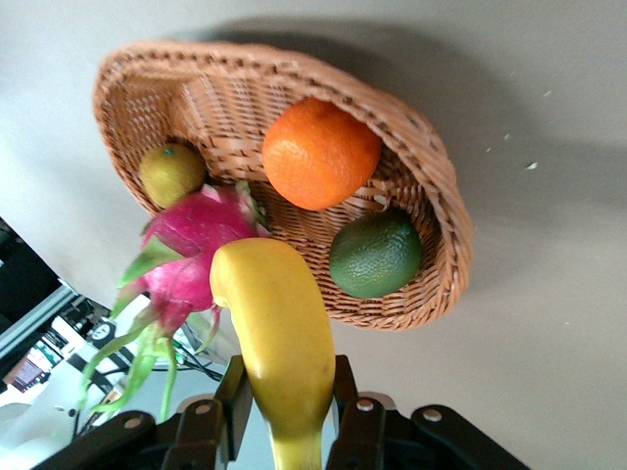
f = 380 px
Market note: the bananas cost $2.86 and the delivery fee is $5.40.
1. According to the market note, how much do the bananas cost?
The bananas cost $2.86.
2. What's the length of the vector from the banana at (x=280, y=344) to the spot at (x=229, y=231)? Tell me briefly.
Roughly 20.9 cm.
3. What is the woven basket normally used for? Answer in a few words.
Holding fruit or other items
4. Can you tell how far the spot at (x=577, y=254) is from the camera? Tell me briefly.
About 26.1 cm from the camera.
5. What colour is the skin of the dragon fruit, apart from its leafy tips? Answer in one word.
Pink
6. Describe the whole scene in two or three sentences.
A wicker basket lies on a pale surface with several round fruits inside and a dragon fruit resting at its edge. In front, a banana is between the dark jaws of a gripper. Some cluttered equipment is visible in the lower left background.
7. What distance separates the banana at (x=280, y=344) from the camera? Tell me briefly.
13.1 cm, roughly.
